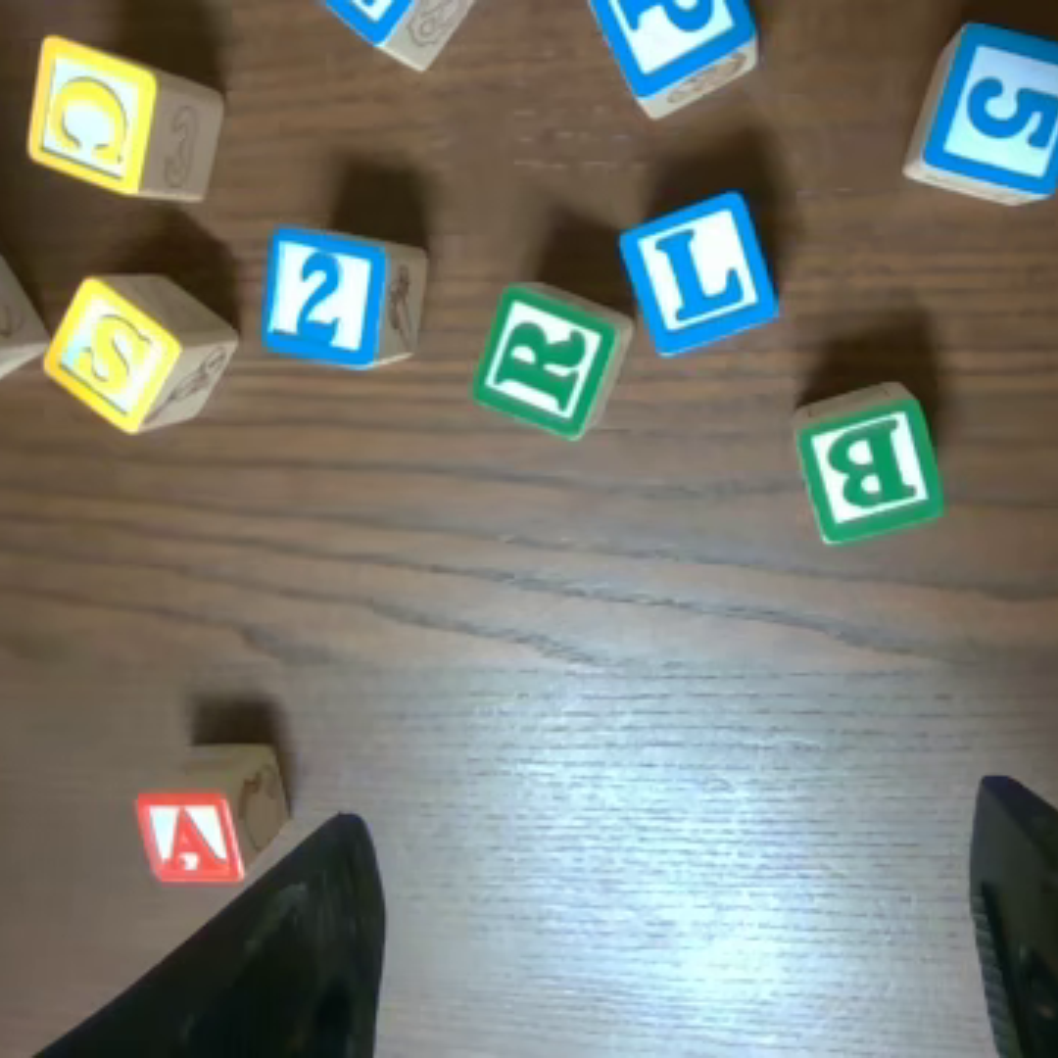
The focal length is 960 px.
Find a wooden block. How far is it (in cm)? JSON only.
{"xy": [130, 121], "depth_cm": 22.7}
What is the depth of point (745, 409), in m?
0.257
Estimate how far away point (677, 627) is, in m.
0.276
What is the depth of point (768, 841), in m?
0.290
